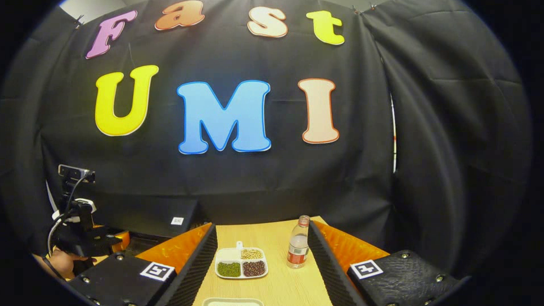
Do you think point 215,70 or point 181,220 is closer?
point 181,220

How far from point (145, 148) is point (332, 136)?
2.402ft

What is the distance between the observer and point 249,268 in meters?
0.43

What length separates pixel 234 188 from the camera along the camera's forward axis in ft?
2.18

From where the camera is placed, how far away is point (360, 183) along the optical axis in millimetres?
733

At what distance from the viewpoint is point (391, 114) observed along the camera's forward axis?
0.68 m

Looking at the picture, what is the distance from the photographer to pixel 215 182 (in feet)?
2.12

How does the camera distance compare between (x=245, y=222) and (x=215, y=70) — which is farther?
(x=245, y=222)

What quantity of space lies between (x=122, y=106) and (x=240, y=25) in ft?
1.98

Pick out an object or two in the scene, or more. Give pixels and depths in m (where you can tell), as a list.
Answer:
- table (293, 292)
- bottle (297, 250): 0.415 m
- bean dish (241, 263): 0.445 m
- oven (162, 216): 0.411 m

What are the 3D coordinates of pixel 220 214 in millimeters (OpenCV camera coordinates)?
(-204, 284, 673)

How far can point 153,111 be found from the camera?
54.9 centimetres

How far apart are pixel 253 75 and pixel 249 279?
2.485 feet

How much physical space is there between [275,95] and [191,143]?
1.194 feet

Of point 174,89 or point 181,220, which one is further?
point 174,89

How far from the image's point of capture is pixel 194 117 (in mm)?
587

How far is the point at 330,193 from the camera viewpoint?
75.0 centimetres

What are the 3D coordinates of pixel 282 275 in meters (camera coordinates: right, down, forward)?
(0.037, 0.399, 0.410)
